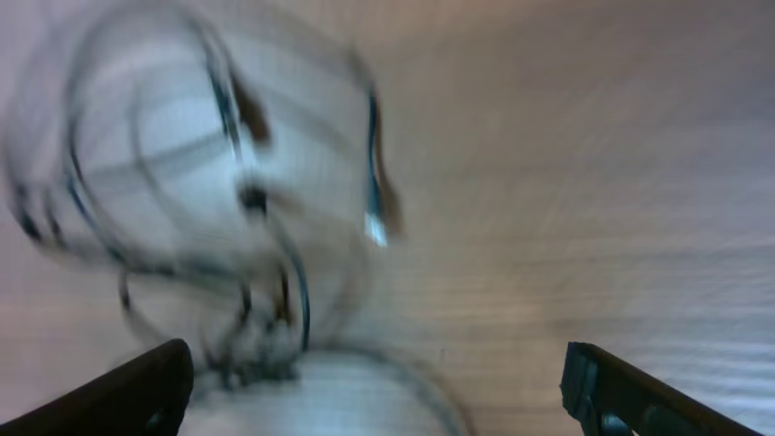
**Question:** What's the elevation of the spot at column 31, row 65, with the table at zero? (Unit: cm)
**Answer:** It's 0.0 centimeters up.

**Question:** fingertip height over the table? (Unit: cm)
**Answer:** The tips are 11.8 centimeters up.

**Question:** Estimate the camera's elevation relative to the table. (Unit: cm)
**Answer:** The camera is at 20.5 centimeters.

